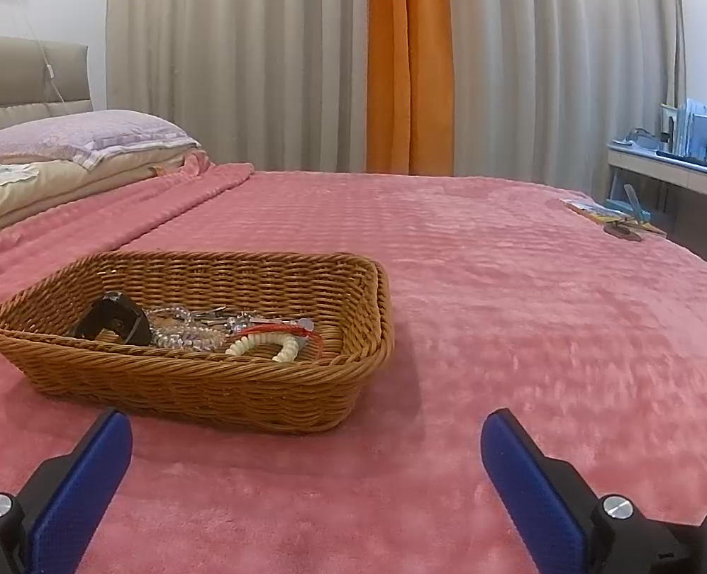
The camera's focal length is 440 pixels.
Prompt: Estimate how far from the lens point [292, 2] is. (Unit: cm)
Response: 174.3 cm

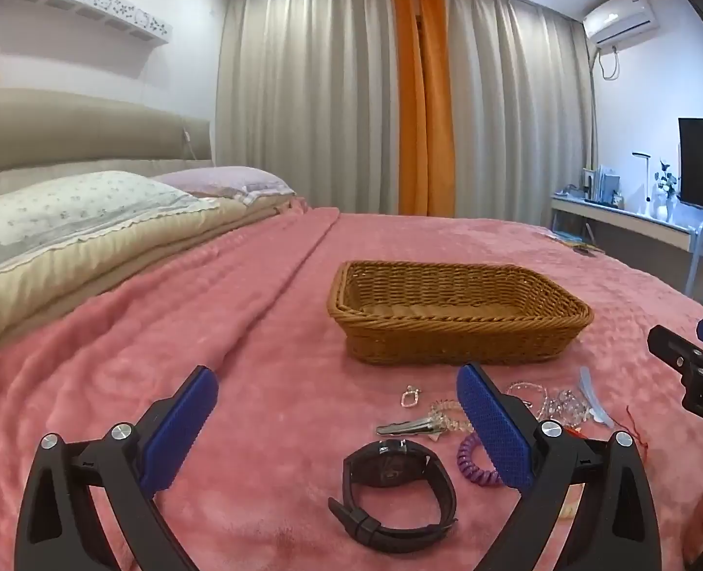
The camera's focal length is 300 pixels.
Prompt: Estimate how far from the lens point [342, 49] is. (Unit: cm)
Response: 169.9 cm

